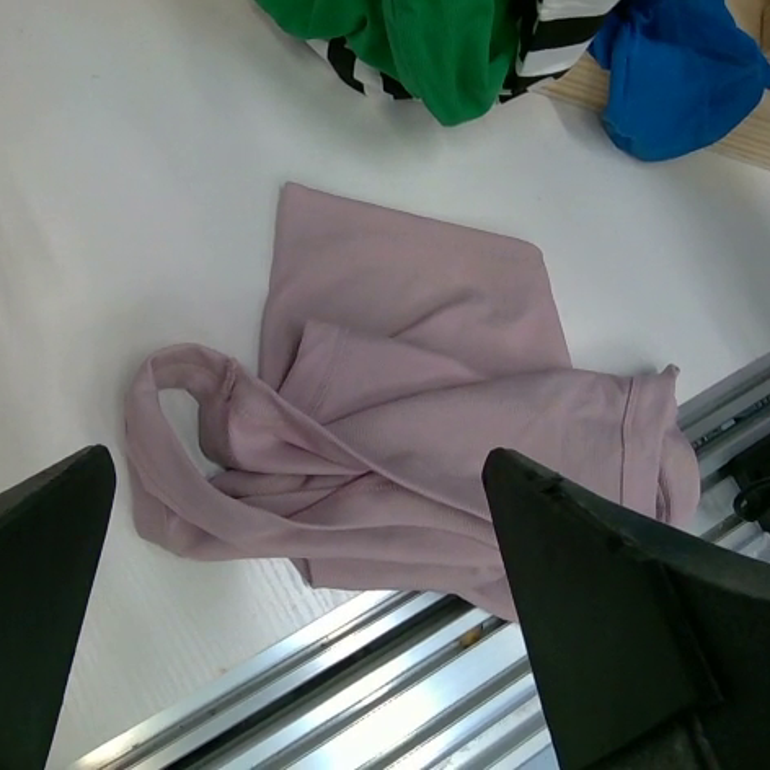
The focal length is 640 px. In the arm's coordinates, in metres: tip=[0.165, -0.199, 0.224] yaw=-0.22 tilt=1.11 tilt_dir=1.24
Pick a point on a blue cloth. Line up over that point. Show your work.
Blue cloth: pixel (692, 75)
Going straight down, the gripper lands at: (230, 503)
Error right in the image ~ 0.293 m
Error up in the image ~ 0.283 m
Image right, in the arm's axes = (cos(yaw), sin(yaw)) = (cos(-0.22), sin(-0.22)) = (0.976, -0.218)
Image up, in the arm's axes = (-sin(yaw), cos(yaw)) = (0.218, 0.976)
Move = error right * image right + error up * image up = 0.293 * (0.976, -0.218) + 0.283 * (0.218, 0.976) = (0.348, 0.212) m
Target = tip + move = (0.165, -0.199) + (0.348, 0.212) = (0.513, 0.013) m
Length of the move = sqrt(0.348**2 + 0.212**2) = 0.407 m
Lined up already (within 0.02 m)? 0.407 >= 0.02, so no
